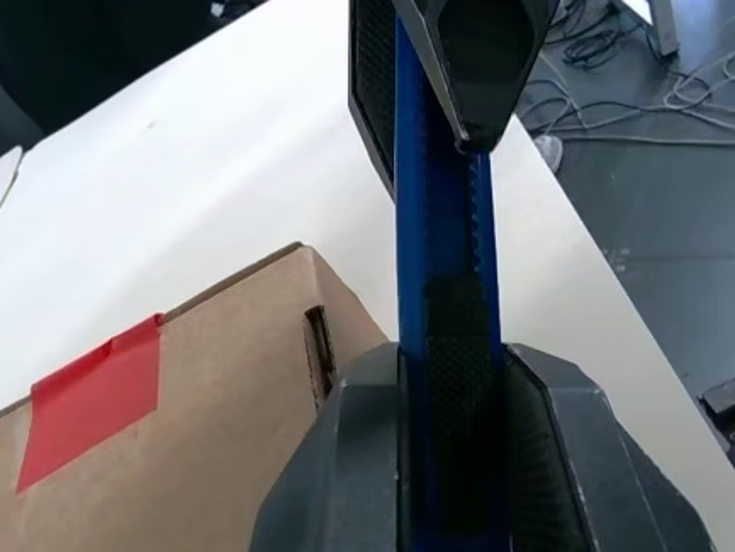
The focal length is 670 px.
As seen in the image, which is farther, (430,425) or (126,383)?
(126,383)

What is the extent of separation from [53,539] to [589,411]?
131 mm

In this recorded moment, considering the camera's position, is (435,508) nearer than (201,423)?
Yes

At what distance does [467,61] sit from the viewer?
93 mm

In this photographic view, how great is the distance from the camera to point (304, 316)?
15.9cm

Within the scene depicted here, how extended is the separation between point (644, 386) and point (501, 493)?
0.118 metres

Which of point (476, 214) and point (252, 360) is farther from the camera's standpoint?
point (252, 360)

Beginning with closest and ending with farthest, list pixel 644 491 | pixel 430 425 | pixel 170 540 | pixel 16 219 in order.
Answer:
pixel 644 491, pixel 430 425, pixel 170 540, pixel 16 219

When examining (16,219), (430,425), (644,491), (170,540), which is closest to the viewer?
(644,491)

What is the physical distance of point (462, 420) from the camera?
0.086 metres

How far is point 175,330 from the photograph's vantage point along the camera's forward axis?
0.184 metres

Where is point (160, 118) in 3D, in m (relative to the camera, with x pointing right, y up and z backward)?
(-0.181, 0.137, -0.609)

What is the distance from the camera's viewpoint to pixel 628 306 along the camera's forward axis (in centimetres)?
20.8

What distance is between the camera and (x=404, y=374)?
0.266 feet

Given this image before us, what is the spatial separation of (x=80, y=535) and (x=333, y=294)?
0.080 metres

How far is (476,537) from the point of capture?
8.3 cm

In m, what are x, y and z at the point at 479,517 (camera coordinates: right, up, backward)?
(0.014, -0.031, -0.084)

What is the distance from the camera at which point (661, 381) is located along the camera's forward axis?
18.3 cm

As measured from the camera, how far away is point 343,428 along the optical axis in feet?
0.230

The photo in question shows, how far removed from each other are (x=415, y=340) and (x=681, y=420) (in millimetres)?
116

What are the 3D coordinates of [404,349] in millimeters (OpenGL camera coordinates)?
(5, -10, -91)

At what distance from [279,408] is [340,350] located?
0.021 m

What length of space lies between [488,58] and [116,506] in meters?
0.121
